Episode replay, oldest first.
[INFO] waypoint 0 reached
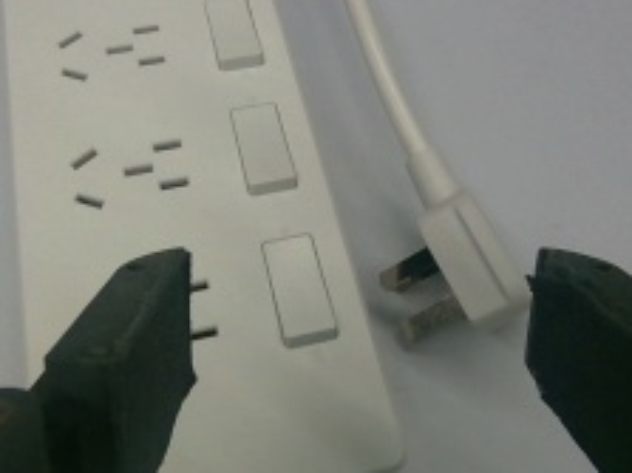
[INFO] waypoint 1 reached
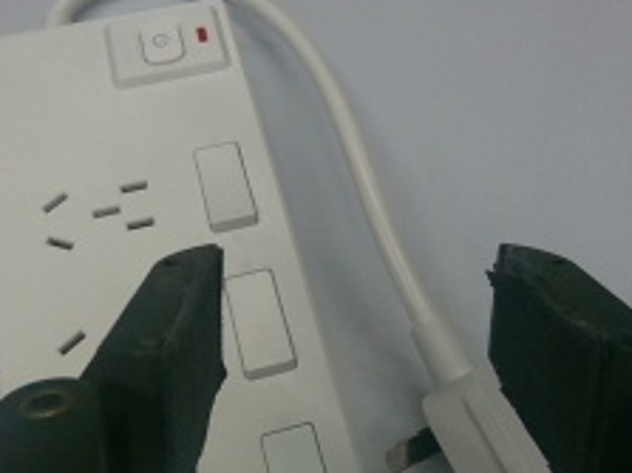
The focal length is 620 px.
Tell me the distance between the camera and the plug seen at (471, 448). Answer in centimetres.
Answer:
15 centimeters
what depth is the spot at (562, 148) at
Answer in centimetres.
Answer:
23 centimeters
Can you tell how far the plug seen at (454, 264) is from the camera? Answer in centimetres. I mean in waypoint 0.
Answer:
16 centimeters
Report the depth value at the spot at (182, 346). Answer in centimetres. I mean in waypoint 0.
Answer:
9 centimeters
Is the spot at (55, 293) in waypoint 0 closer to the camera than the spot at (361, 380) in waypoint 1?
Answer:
Yes
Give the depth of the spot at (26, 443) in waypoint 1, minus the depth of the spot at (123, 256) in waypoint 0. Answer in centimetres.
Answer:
-10 centimeters
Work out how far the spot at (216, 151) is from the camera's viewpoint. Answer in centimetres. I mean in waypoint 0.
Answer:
17 centimeters
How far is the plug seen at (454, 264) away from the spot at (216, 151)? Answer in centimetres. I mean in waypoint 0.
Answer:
7 centimeters
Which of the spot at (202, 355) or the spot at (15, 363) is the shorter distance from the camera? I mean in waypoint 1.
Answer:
The spot at (202, 355)
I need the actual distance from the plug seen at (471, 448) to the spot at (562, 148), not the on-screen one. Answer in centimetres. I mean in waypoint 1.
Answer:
13 centimeters
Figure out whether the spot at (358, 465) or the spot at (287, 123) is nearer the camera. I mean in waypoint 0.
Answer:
The spot at (358, 465)
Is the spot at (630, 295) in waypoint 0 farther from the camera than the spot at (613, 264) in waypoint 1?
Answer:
No
